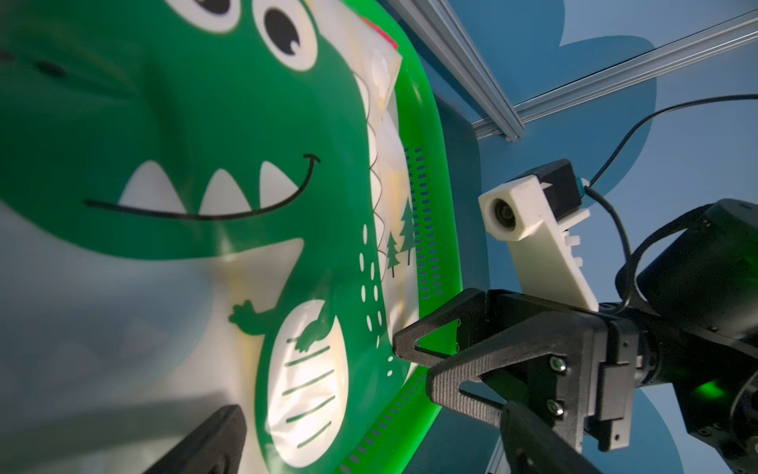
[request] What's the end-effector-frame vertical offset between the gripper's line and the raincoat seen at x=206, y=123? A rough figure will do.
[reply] 8 cm up
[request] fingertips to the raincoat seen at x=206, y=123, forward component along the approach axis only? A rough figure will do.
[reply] 3 cm
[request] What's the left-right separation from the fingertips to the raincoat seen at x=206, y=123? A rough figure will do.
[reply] 5 cm left
